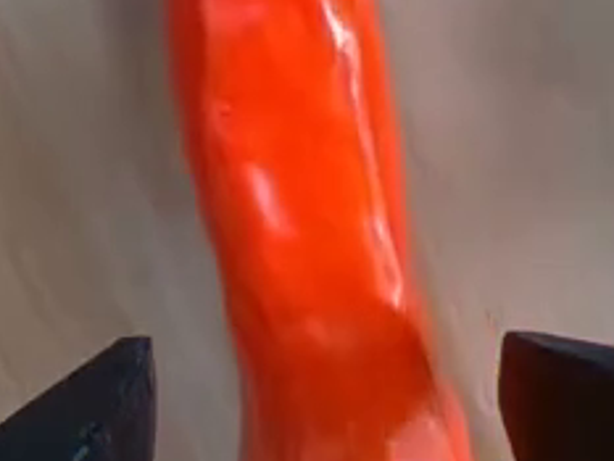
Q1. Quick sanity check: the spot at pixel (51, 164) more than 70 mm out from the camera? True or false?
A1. true

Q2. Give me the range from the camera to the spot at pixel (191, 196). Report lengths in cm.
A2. Roughly 14 cm from the viewpoint.

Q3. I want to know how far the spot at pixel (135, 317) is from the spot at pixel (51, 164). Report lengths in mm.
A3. About 30 mm, straight-line.

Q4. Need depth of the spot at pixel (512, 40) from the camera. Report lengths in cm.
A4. Maybe 13 cm.

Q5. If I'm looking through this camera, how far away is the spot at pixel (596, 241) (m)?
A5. Depth: 0.14 m.

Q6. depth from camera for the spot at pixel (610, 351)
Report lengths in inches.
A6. The camera is 4 in from the spot at pixel (610, 351).

